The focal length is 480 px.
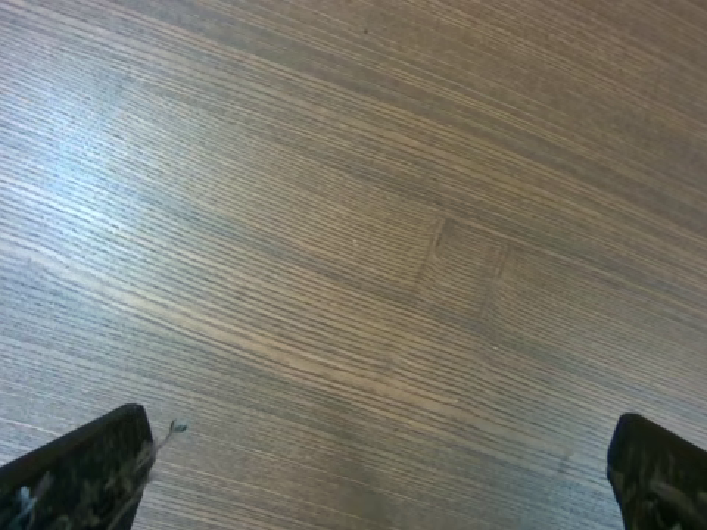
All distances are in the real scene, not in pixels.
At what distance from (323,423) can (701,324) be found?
214 mm

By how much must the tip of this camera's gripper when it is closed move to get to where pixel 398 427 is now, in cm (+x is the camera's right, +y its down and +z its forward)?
(1.6, 4.3, 13.1)

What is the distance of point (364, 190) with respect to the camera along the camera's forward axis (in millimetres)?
238

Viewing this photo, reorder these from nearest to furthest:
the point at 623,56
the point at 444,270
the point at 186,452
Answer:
the point at 186,452 < the point at 444,270 < the point at 623,56

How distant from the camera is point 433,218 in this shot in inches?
9.45

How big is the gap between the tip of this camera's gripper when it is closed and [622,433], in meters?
0.047

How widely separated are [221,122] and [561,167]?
0.178 metres

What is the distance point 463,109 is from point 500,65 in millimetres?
35

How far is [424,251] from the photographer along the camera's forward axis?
238 mm

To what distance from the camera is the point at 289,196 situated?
233 millimetres

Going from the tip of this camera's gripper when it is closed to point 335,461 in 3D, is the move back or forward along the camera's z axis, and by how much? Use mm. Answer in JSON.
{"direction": "forward", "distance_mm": 126}

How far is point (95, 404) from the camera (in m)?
0.212

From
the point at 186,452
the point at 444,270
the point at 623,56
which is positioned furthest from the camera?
the point at 623,56

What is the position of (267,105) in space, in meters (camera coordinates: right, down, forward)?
(-0.042, -0.078, 0.237)

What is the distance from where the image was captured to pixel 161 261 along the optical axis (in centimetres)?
22.2

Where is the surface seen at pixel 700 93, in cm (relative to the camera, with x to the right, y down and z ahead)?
(20.7, -10.3, 26.9)

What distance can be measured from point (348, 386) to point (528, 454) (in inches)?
3.82

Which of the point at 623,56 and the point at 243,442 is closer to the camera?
the point at 243,442

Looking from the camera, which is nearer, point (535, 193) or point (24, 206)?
point (24, 206)

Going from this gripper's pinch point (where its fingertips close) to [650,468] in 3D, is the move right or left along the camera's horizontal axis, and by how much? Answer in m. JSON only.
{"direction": "right", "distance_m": 0.045}

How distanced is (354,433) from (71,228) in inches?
6.18

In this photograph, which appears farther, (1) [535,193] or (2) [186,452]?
(1) [535,193]

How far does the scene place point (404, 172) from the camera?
9.49 inches

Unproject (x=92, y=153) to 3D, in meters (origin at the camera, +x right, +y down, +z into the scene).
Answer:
(-0.118, -0.051, 0.224)

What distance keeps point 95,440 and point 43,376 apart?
6.29 inches

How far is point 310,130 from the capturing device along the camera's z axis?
9.36 inches

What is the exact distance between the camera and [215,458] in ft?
0.705
